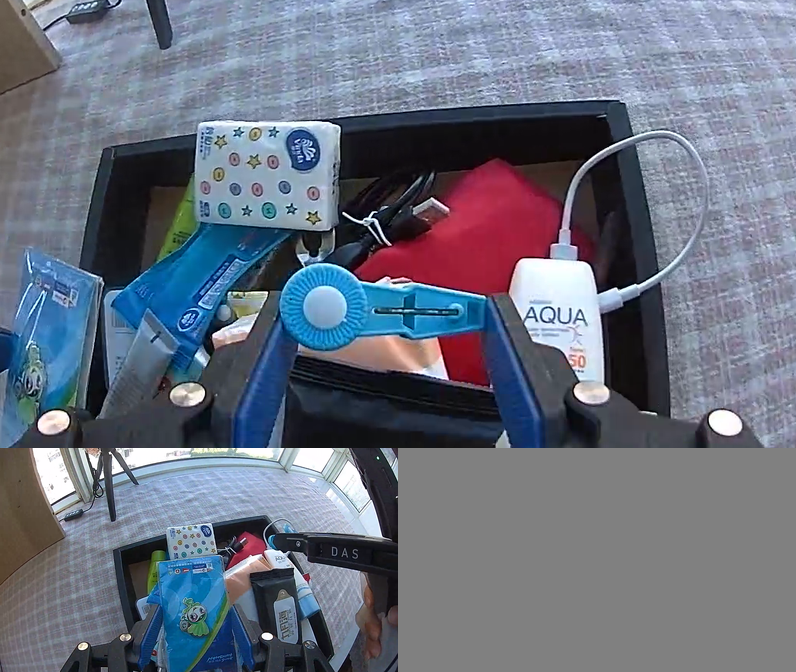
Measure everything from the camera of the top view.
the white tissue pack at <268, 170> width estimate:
0.049 metres
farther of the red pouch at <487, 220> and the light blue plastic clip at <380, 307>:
the red pouch
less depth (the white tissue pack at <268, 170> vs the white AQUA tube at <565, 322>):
the white AQUA tube
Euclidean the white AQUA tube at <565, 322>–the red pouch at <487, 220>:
0.058 metres
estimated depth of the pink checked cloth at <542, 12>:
0.294 metres
